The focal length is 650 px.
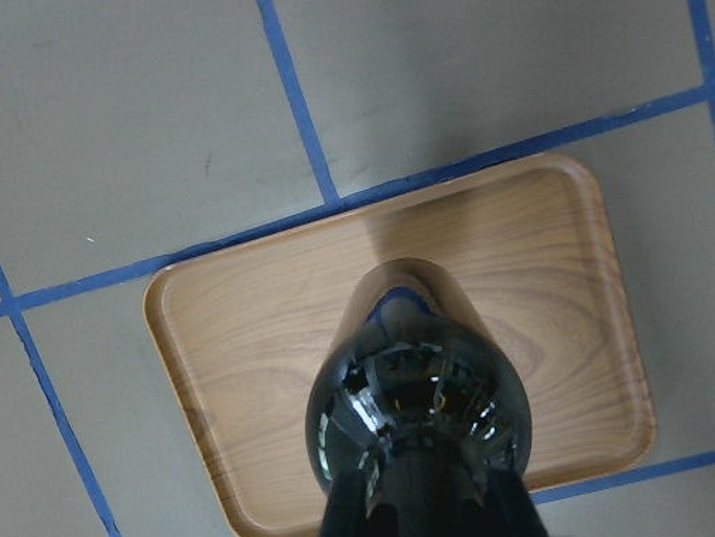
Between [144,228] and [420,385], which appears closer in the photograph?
[420,385]

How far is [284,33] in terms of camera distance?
1.327 feet

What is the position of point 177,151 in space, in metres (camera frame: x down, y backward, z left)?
(-0.076, -0.429, 0.117)

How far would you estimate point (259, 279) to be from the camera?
0.442 meters

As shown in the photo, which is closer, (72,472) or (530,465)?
(530,465)

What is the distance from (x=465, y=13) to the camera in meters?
0.391

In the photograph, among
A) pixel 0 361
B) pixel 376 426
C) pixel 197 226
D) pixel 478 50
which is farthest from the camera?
pixel 0 361

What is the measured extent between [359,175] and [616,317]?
0.191 m

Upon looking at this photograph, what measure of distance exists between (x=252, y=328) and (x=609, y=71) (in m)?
0.281

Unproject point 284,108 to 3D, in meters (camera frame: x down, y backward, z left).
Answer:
(-0.101, -0.415, 0.046)

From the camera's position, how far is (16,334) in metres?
0.472

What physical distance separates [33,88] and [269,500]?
32.6 cm

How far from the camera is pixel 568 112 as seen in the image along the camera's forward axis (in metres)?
0.397

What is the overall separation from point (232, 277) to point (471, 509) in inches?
12.77

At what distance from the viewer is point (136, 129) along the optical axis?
1.405 ft

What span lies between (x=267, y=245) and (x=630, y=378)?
0.257m

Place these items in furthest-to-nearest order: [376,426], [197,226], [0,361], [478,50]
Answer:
[0,361] > [197,226] > [478,50] > [376,426]

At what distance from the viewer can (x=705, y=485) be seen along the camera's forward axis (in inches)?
17.51

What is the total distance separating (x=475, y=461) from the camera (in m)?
0.176

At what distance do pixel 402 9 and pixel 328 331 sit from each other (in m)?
0.211

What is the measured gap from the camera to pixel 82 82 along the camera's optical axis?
0.425m

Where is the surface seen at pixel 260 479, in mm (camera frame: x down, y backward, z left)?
(154, -477, 70)

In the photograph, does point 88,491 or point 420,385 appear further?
point 88,491
